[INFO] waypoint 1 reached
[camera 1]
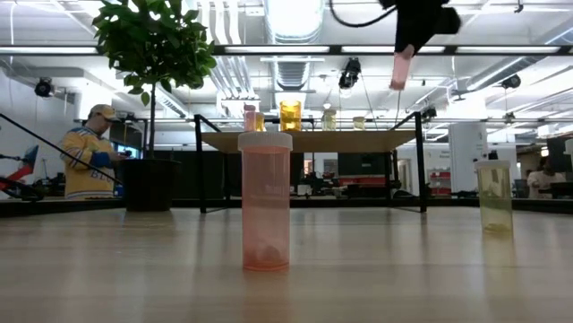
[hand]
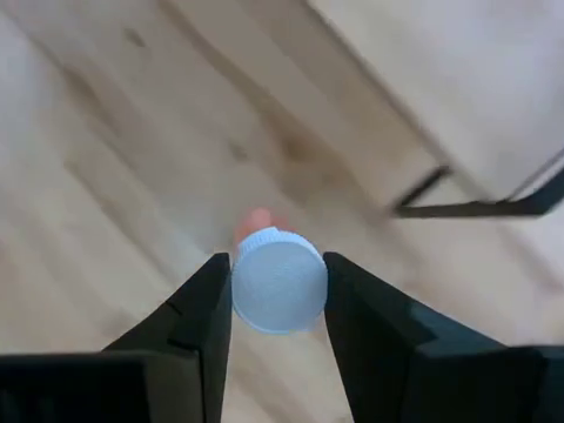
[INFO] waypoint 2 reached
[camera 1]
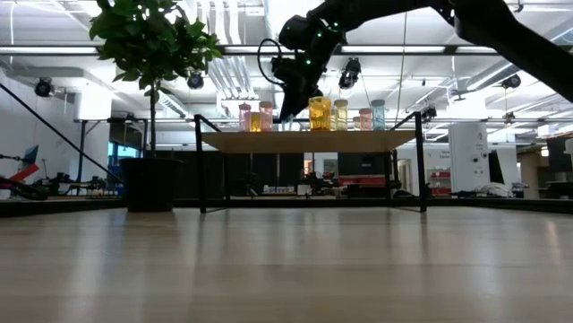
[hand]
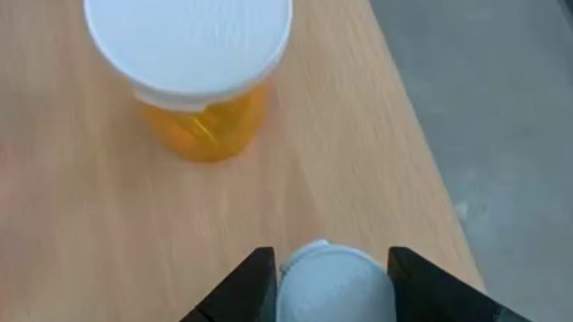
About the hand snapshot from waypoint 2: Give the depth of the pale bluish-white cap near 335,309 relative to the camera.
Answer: 9.4cm
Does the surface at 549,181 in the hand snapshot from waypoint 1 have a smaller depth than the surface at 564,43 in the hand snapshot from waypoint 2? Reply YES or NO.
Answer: YES
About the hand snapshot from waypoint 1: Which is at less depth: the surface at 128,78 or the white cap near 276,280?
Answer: the white cap near 276,280
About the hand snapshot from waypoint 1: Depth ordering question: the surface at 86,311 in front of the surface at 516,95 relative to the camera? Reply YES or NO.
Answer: NO
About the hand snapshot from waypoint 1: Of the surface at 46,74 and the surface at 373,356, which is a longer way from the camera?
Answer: the surface at 46,74
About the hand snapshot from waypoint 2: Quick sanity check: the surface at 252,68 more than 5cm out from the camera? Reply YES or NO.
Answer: YES
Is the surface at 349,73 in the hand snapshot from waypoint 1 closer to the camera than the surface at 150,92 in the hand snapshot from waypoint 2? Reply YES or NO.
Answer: NO
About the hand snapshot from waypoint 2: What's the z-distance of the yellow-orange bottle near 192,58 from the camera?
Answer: 10.3cm
